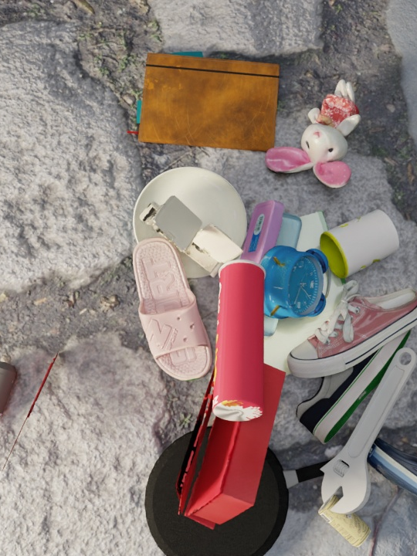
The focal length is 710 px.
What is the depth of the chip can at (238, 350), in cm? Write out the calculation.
Edge pixels: (239, 260), (237, 421)
Real span across the view ≈ 22.5 cm
Span in the image = √((239 − 237)² + (421 − 260)²) = 161 px
Depth = focal length × real span / span in the image = 710 × 22.5 / 161 = 99.2 cm
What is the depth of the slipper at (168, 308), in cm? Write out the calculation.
Edge pixels: (145, 239), (190, 380)
Real span across the view ≈ 23.4 cm
Span in the image = √((190 − 145)² + (380 − 239)²) = 148 px
Depth = focal length × real span / span in the image = 710 × 23.4 / 148 = 112.3 cm
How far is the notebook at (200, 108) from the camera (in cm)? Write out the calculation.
Edge pixels: (142, 95), (277, 106)
Real span across the view ≈ 23.7 cm
Span in the image = √((277 − 142)² + (106 − 95)²) = 135 px
Depth = focal length × real span / span in the image = 710 × 23.7 / 135 = 124.6 cm
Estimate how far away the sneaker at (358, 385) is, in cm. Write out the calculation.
Edge pixels: (408, 331), (313, 435)
Real span across the view ≈ 22.6 cm
Span in the image = √((408 − 313)² + (435 − 331)²) = 141 px
Depth = focal length × real span / span in the image = 710 × 22.6 / 141 = 113.8 cm
